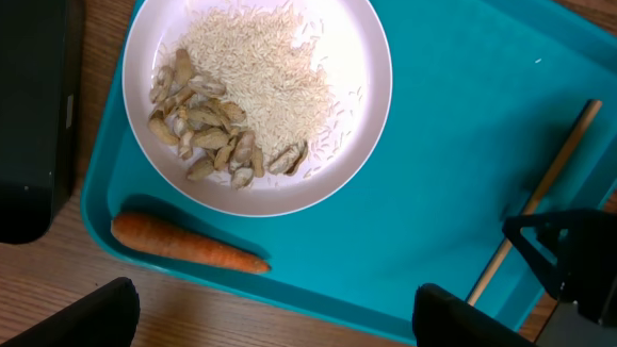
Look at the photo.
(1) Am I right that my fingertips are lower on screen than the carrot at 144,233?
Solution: yes
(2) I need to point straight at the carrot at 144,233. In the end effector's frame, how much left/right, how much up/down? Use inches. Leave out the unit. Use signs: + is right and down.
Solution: [-3.9, +3.2]
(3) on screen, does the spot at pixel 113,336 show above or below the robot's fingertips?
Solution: below
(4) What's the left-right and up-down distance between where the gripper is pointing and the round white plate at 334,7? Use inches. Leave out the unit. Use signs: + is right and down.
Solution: [+1.6, -2.8]
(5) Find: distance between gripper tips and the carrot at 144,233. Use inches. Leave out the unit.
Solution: 7.4
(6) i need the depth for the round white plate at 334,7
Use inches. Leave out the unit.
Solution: 9.4
